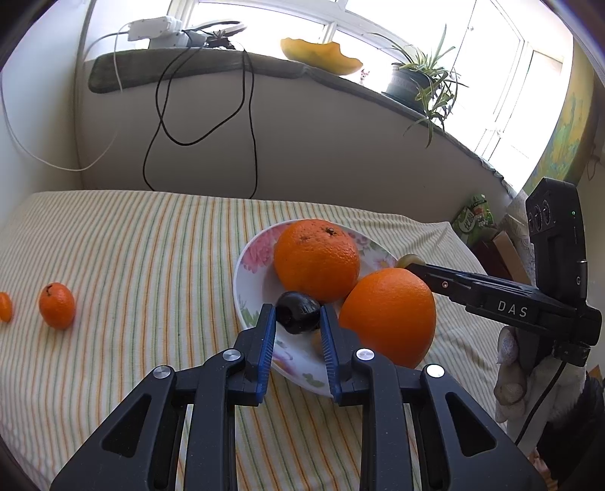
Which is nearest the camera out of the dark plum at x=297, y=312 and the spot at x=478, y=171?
the dark plum at x=297, y=312
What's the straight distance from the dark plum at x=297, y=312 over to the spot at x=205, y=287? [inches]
Roughly 4.3in.
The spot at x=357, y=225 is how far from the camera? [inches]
Somewhere near 12.7in.
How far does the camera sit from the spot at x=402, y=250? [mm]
Looks like 312mm.
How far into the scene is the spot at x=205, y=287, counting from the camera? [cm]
18.6cm or so.
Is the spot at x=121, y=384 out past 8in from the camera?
No
